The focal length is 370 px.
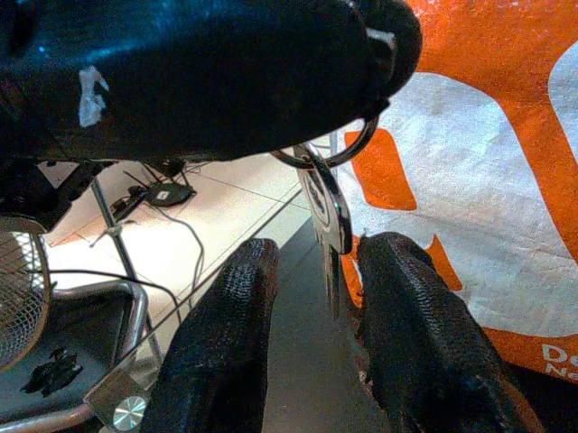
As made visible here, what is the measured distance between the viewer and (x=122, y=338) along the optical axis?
0.601 m

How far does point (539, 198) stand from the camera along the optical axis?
0.179 metres

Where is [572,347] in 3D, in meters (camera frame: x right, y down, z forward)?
(0.171, 0.082, 0.219)

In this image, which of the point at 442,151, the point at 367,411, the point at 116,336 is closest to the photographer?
the point at 442,151

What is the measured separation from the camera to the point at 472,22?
165mm

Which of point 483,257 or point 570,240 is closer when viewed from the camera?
point 570,240

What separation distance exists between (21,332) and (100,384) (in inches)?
6.05

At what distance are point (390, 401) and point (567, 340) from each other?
0.695 ft

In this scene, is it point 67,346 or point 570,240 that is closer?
point 570,240

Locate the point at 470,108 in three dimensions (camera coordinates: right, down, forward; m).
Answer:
(0.092, -0.052, 0.184)

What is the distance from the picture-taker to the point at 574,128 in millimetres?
157

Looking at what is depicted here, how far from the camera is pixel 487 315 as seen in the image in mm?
238

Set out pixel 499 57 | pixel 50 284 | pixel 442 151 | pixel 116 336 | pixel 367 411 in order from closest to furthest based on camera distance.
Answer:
pixel 499 57 < pixel 442 151 < pixel 367 411 < pixel 50 284 < pixel 116 336

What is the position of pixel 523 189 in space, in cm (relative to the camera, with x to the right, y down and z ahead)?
(11.9, -1.1, 18.2)

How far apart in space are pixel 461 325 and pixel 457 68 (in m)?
0.158

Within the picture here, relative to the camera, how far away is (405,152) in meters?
0.220

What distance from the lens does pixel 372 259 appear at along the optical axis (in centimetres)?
9.0

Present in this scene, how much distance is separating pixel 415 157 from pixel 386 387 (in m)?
0.168

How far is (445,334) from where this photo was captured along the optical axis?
6.0cm

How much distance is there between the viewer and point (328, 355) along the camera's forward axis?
1.049ft

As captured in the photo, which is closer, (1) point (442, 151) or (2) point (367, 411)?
(1) point (442, 151)

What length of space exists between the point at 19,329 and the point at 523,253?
0.506m

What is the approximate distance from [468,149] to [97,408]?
0.366 metres
